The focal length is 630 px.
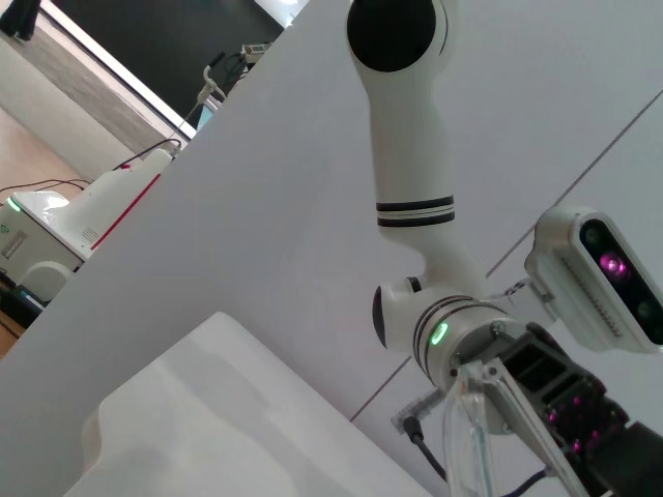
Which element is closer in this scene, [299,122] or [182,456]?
[182,456]

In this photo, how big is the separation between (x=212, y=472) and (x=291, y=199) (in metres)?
0.369

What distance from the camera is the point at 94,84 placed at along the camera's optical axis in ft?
10.913

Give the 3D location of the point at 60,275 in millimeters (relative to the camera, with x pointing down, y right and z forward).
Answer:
(66, -719, 1638)

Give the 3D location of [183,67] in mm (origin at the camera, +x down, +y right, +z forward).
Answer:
(-992, -838, 3424)

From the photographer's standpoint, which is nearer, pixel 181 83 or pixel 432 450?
pixel 432 450

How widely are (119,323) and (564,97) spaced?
56.3 centimetres

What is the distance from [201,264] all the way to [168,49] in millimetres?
3007

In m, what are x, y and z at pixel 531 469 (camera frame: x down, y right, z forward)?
(0.258, 0.228, 0.744)

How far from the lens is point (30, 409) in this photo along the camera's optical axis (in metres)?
0.744

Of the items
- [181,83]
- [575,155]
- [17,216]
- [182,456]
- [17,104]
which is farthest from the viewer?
[181,83]

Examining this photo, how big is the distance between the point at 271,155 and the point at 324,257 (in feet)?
0.428

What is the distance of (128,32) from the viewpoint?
3.411m

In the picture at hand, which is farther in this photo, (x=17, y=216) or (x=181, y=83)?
(x=181, y=83)

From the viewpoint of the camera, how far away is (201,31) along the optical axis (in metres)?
3.392

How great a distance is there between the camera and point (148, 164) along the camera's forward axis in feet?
5.521

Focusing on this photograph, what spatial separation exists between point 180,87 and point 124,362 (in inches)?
116.36

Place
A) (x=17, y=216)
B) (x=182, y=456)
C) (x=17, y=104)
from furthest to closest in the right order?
(x=17, y=104), (x=17, y=216), (x=182, y=456)

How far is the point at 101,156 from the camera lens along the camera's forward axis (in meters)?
2.684

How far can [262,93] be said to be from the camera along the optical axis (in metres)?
0.705

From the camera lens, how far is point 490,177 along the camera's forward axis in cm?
70.9

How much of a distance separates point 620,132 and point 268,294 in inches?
17.06

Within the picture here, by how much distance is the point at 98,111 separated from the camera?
325.7 cm
